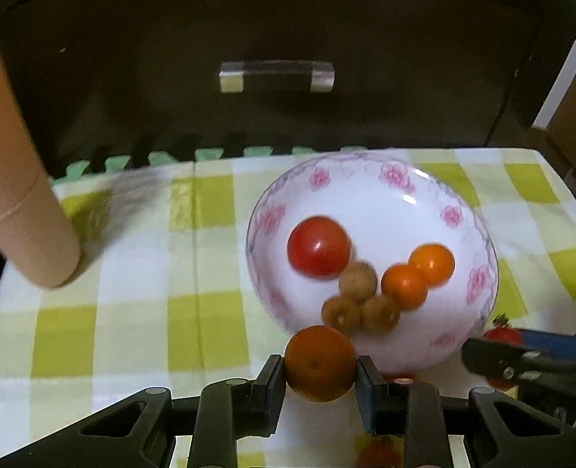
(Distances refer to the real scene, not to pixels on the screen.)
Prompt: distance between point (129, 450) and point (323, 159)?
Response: 26.2 centimeters

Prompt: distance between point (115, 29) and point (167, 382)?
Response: 26.4 centimeters

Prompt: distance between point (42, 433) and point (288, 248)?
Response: 21.6 centimeters

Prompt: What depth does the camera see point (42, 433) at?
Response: 18.2 centimeters

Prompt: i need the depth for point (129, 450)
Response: 6.1 centimeters

